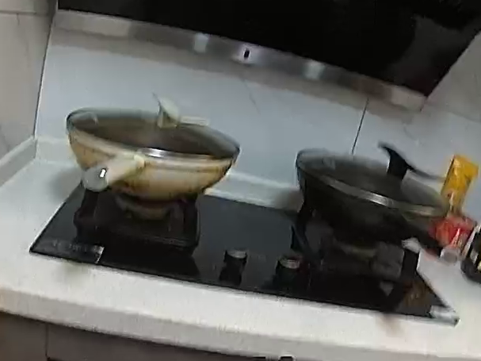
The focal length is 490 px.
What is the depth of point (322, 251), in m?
0.963
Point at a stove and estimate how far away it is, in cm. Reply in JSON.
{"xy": [150, 241], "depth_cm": 83.4}
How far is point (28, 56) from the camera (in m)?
0.894
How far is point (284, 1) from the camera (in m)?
0.918
